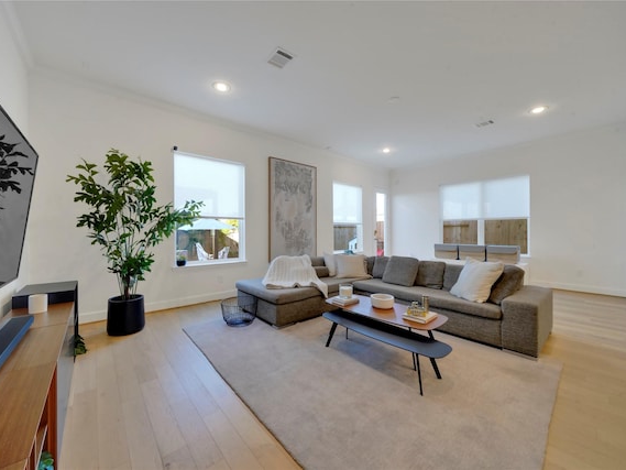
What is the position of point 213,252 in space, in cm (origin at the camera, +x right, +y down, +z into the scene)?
(-162, 28, 417)

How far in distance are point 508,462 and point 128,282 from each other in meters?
3.36

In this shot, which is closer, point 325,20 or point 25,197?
point 25,197

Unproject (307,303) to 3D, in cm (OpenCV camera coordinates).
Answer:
(-8, 84, 324)

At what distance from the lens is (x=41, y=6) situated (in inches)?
77.5

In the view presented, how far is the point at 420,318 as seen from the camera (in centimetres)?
214

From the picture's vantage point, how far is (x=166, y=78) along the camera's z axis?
2940mm

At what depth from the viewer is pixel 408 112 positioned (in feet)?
12.8

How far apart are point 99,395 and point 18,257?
3.61ft

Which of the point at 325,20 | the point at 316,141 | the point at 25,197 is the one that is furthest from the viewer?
the point at 316,141

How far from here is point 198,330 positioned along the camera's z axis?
113 inches

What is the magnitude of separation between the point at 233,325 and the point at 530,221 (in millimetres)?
5726

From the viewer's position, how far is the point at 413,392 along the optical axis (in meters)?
1.87

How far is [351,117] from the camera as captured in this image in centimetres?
404

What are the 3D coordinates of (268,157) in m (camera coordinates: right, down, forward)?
(-0.81, -1.39, 4.67)

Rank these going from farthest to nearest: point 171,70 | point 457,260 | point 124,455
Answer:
point 457,260 → point 171,70 → point 124,455

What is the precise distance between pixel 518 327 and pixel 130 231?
13.2 ft

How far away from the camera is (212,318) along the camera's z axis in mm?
3252

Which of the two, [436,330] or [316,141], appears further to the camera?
[316,141]

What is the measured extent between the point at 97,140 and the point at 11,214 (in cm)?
205

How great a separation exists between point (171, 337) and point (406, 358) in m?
2.35

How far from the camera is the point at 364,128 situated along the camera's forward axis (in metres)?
4.49

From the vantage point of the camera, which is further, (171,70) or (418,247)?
(418,247)
